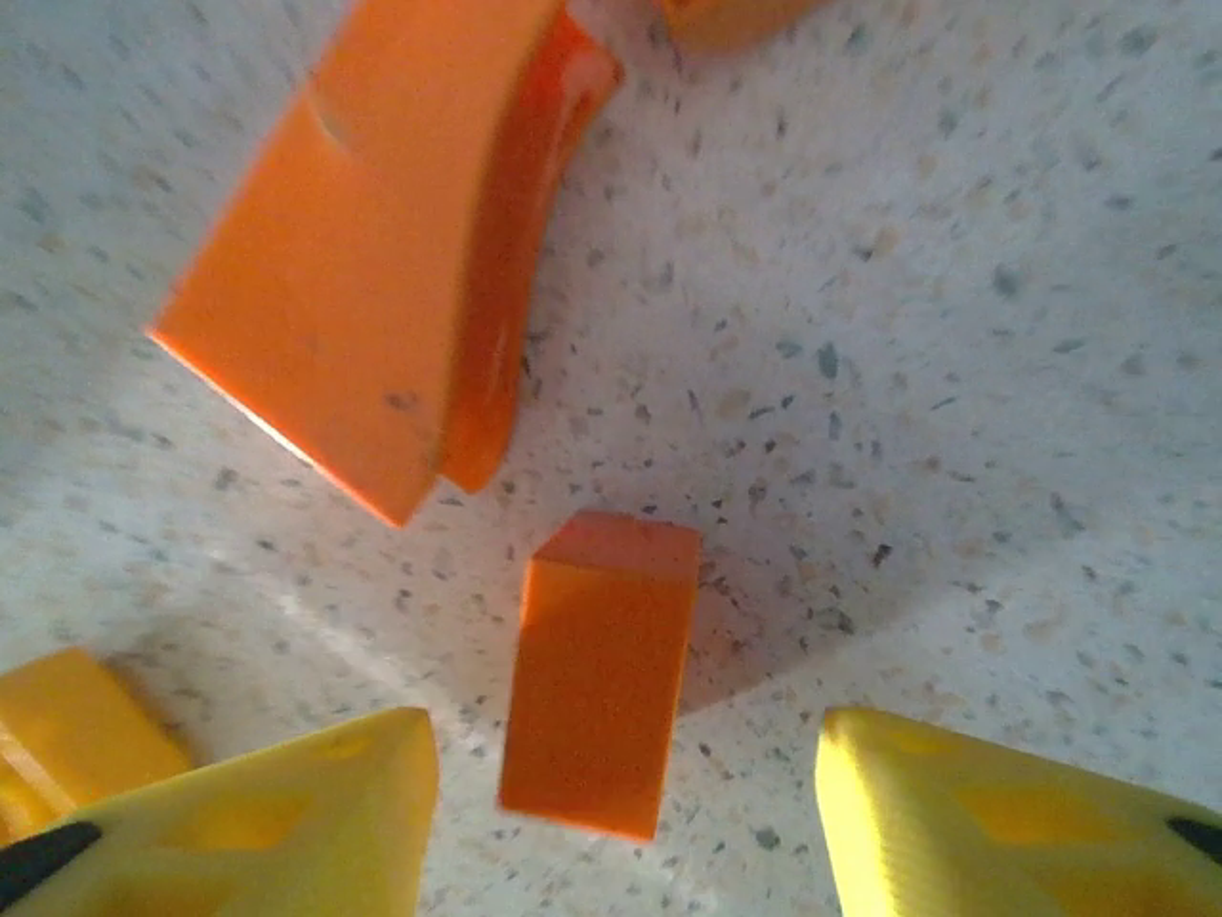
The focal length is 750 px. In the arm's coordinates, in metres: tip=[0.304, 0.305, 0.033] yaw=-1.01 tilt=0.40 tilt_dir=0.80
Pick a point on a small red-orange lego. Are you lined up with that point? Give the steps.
Small red-orange lego: pixel (596, 673)
Spot straight below the gripper: (625, 743)
Offset right in the picture ≈ -0.002 m
Offset up in the picture ≈ 0.012 m
Picture right, in the arm's axes = (cos(yaw), sin(yaw)) = (cos(-1.01), sin(-1.01)) = (0.532, -0.847)
Picture up, in the arm's axes = (-sin(yaw), cos(yaw)) = (0.847, 0.532)
Move = offset right × picture right + offset up × picture up = -0.002 × (0.532, -0.847) + 0.012 × (0.847, 0.532) = (0.009, 0.008) m
Target = tip + move = (0.304, 0.305) + (0.009, 0.008) = (0.313, 0.313) m
Distance to move = √(0.009² + 0.008²) = 0.012 m
Lined up (within 0.02 m)? 0.012 < 0.02, so yes
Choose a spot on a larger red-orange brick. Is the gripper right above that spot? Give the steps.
Larger red-orange brick: pixel (365, 268)
Spot straight below the gripper: (625, 743)
Offset right in the picture ≈ -0.028 m
Offset up in the picture ≈ 0.058 m
Picture right, in the arm's axes = (cos(yaw), sin(yaw)) = (cos(-1.01), sin(-1.01)) = (0.532, -0.847)
Picture up, in the arm's axes = (-sin(yaw), cos(yaw)) = (0.847, 0.532)
Move = offset right × picture right + offset up × picture up = -0.028 × (0.532, -0.847) + 0.058 × (0.847, 0.532) = (0.034, 0.055) m
Target = tip + move = (0.304, 0.305) + (0.034, 0.055) = (0.338, 0.360) m
Distance to move = √(0.034² + 0.055²) = 0.065 m
Lined up (within 0.02 m)? 0.065 ≥ 0.02, so no
